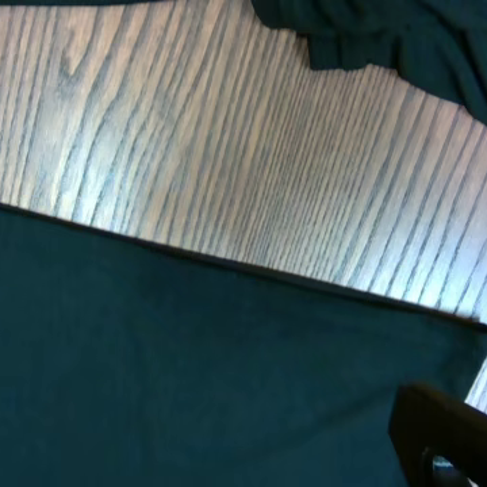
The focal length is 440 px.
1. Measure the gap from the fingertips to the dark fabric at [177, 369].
It's 15.5 cm.
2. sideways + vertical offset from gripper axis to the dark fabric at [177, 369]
Shift 0.6 cm to the left and 9.6 cm down.
